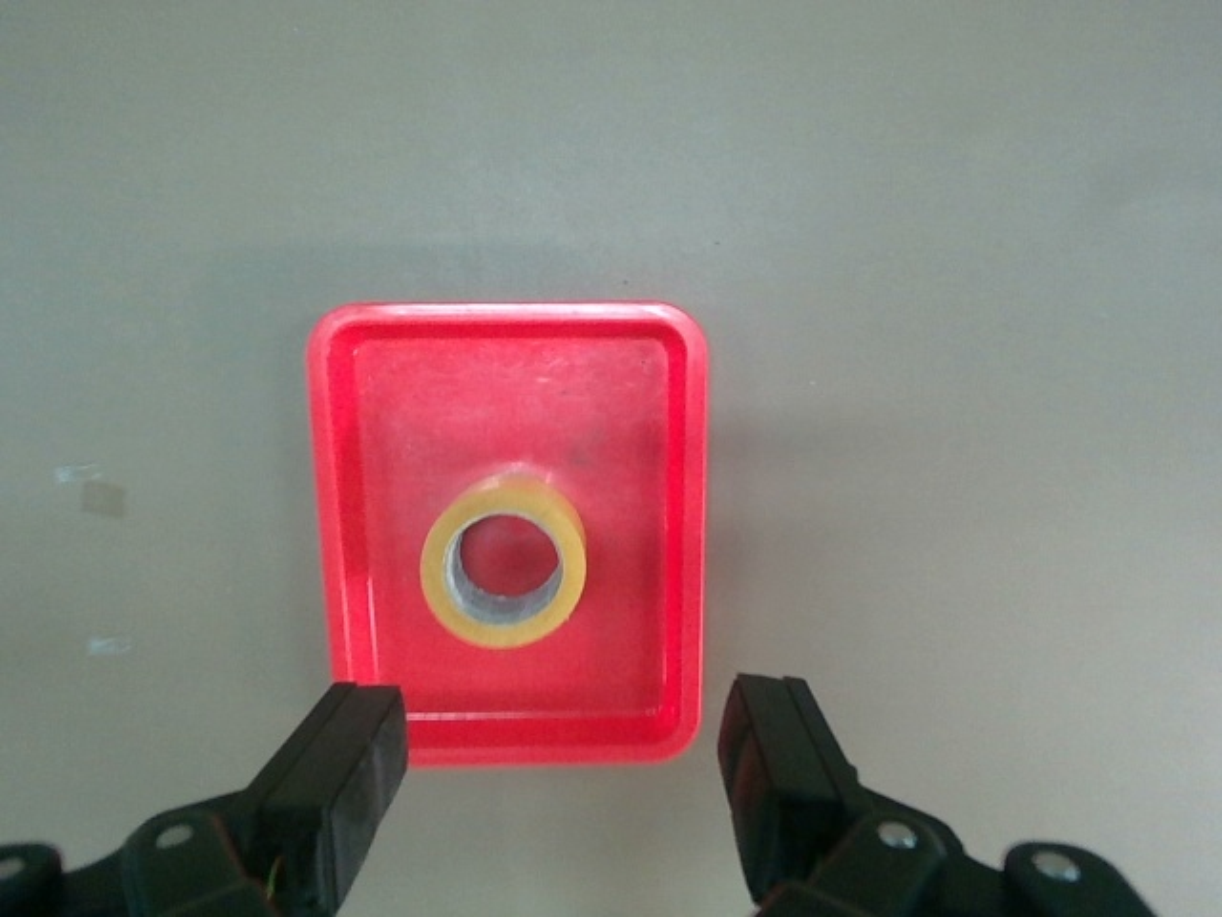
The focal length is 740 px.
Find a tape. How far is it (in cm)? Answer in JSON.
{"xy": [485, 619], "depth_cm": 51.0}
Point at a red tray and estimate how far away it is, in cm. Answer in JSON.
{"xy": [434, 400], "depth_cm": 51.9}
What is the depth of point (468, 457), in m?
0.53
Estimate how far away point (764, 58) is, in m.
0.48
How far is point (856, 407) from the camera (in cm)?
52.8
